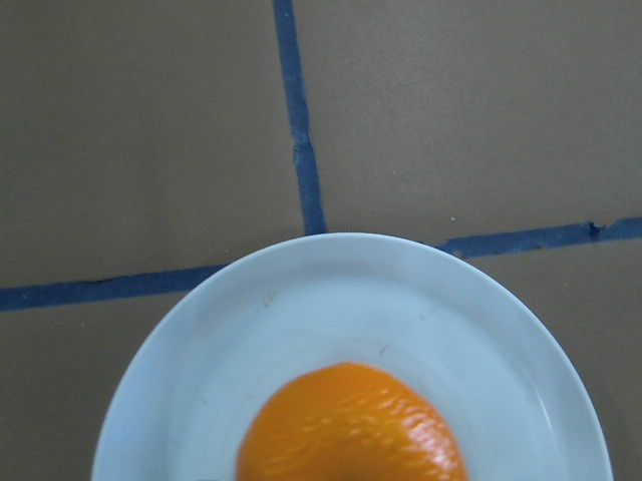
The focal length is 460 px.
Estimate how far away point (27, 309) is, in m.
0.196
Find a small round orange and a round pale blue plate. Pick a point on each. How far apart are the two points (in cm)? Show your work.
Small round orange: pixel (350, 426), depth ~ 17.1 cm
Round pale blue plate: pixel (501, 332), depth ~ 18.9 cm
Offset in the image plane ~ 7.0 cm
Depth offset = 18.9 - 17.1 = 1.8 cm
Total distance = sqrt(offset in the image plane**2 + depth offset**2) = sqrt(7.0**2 + 1.8**2) = 7.2 cm
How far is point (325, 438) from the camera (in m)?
0.169
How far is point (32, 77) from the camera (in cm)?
22.3
